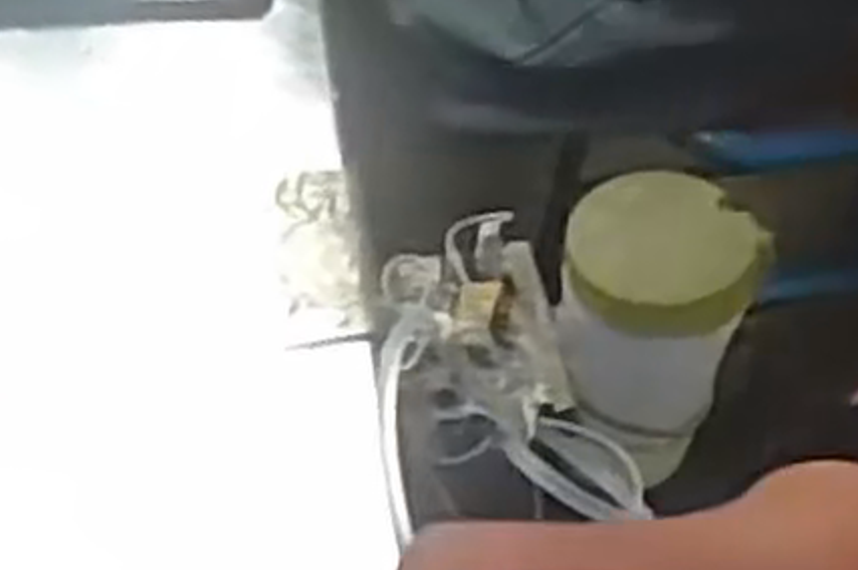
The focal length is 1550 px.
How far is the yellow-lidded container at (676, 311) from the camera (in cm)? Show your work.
Opposite edges: (651, 171), (651, 488)
Real size ≈ 13.2 cm
Apparent size = 488 - 171 = 317 px
Depth = focal length * real size / apparent size = 1550 * 13.2 / 317 = 64.5 cm
